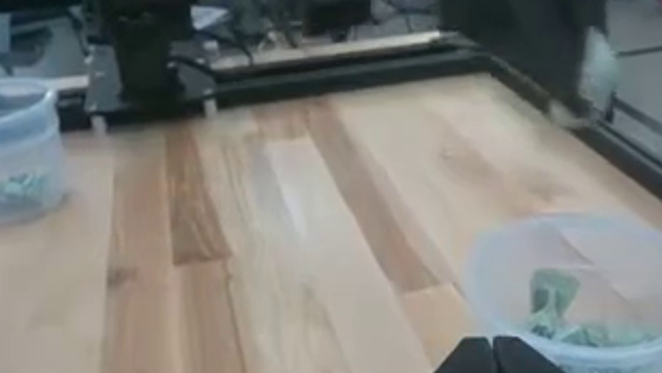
The camera's distance to the surface at (388, 339) comes out to 0.397 m.
Comparing the surface at (69, 3) and the surface at (585, 352), the more distant object is the surface at (69, 3).
The camera sees the surface at (435, 50) at a depth of 0.822 m.
Depth comparison of the surface at (326, 157) and the surface at (365, 13): the farther is the surface at (326, 157).
The distance from the camera to the surface at (607, 277) is 0.330 m.
